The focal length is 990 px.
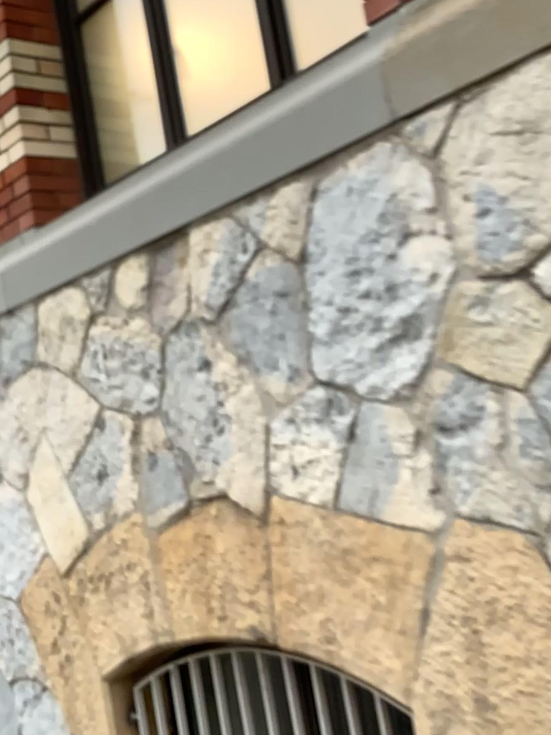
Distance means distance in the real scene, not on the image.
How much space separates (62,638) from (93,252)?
1.35 metres

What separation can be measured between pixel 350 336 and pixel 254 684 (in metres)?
1.14

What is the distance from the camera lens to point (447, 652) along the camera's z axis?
89.9 inches

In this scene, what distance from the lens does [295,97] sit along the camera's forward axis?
2570 millimetres

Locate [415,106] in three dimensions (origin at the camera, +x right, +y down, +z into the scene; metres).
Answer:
(0.32, -0.60, 2.24)

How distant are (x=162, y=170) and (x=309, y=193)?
664mm

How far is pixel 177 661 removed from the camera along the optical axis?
314cm

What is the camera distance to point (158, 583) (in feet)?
10.1

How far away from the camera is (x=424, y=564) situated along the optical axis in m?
2.32

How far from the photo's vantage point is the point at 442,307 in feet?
7.32

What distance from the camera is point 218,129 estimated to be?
2854 millimetres

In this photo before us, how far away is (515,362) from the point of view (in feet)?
6.91

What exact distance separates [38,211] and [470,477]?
2.24 metres

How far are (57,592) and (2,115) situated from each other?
1911mm

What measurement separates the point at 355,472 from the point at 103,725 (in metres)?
1.51

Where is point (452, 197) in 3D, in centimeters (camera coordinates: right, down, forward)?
(39, -38, 219)

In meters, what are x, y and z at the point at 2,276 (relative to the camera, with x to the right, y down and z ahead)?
(-1.04, -0.35, 3.69)

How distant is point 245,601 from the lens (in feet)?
9.13
